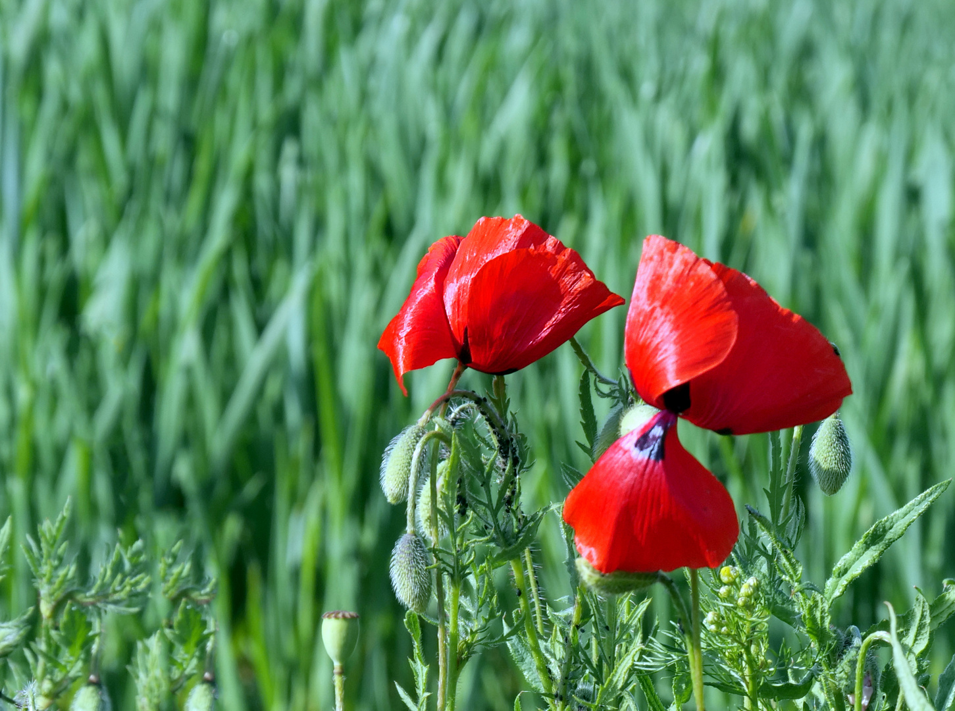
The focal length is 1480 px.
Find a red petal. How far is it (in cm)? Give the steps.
Pixel: (675, 319)
Endpoints: (662, 405), (681, 245)
Apparent size = √((681 − 662)² + (405 − 245)²) = 161 px
Actual size ≈ 3.2 cm
Distance = focal length × actual size / apparent size = 1480 × 3.2 / 161 = 29.4 cm
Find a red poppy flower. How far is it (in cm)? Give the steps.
Pixel: (709, 387)
Endpoints: (626, 567), (753, 281)
Apparent size = √((753 − 626)² + (567 − 281)²) = 313 px
Actual size ≈ 6.2 cm
Distance = focal length × actual size / apparent size = 1480 × 6.2 / 313 = 29.3 cm
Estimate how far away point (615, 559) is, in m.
0.285
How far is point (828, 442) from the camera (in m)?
0.365
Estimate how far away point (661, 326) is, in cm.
29.9
